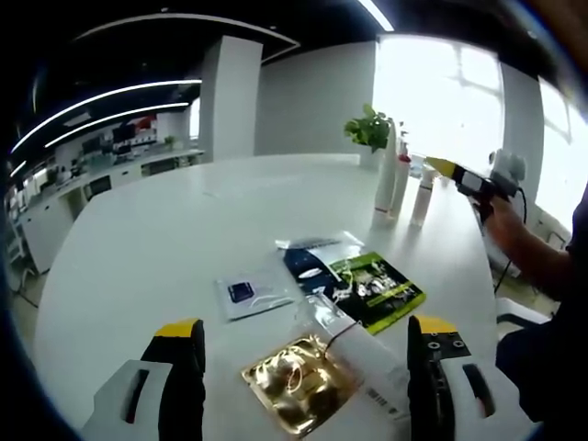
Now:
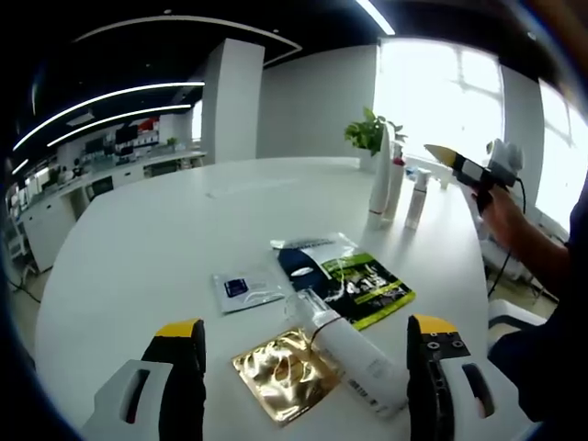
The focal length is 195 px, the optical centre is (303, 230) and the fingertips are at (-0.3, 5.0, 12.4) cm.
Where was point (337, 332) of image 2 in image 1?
[353, 339]
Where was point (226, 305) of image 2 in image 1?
[231, 311]
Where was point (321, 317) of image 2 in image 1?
[335, 323]
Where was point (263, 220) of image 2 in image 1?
[265, 221]
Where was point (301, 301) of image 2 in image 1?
[312, 306]
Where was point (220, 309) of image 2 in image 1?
[226, 315]
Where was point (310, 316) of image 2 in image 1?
[324, 322]
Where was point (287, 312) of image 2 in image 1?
[297, 318]
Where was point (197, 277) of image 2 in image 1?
[199, 280]
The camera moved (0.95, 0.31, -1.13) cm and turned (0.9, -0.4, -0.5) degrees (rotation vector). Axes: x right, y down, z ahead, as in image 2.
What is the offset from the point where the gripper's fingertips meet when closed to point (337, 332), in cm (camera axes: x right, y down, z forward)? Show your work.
Match in image 1: (353, 339)
Lens distortion: too large to triangulate
Depth by eye ≈ 12.0 cm
Right of the camera ≈ 2.4 cm
Down from the camera ≈ 7.0 cm
Offset = (right, down, depth) − fingertips = (2.4, 7.0, 12.0) − (-0.3, 5.0, 12.4) = (2.7, 2.0, -0.4) cm
Is that point where the fingertips would close? no
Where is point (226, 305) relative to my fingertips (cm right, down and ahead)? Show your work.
Match in image 1: (231, 311)
Lens distortion: too large to triangulate
Depth by eye ≈ 16.4 cm
Right of the camera ≈ -7.2 cm
Down from the camera ≈ 7.1 cm
Offset = (right, down, depth) − fingertips = (-7.2, 7.1, 16.4) − (-0.3, 5.0, 12.4) = (-6.9, 2.1, 4.0) cm
Is that point where the fingertips would close? no
